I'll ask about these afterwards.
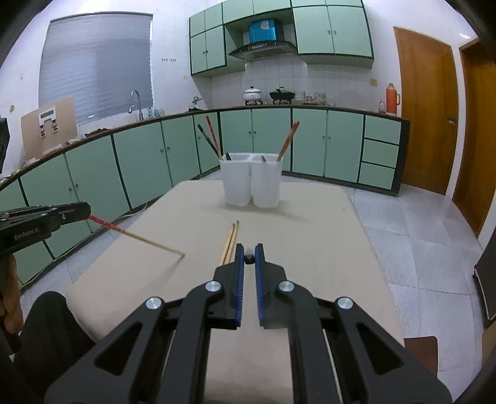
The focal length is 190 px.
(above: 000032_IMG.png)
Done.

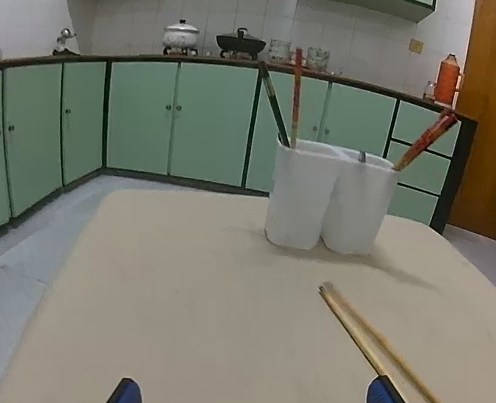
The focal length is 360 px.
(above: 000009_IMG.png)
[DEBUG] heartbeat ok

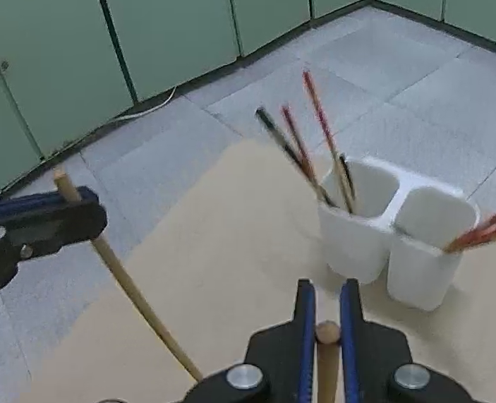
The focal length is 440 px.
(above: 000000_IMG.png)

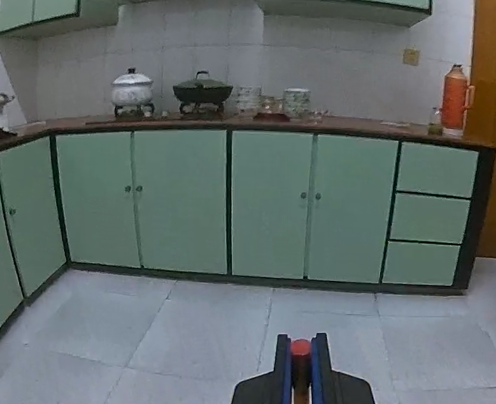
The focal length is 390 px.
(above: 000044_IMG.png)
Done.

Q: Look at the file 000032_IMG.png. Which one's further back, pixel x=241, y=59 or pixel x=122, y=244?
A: pixel x=241, y=59
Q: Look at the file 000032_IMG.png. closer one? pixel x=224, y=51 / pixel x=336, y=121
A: pixel x=336, y=121
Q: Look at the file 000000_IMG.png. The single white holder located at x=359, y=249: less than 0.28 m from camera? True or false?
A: false
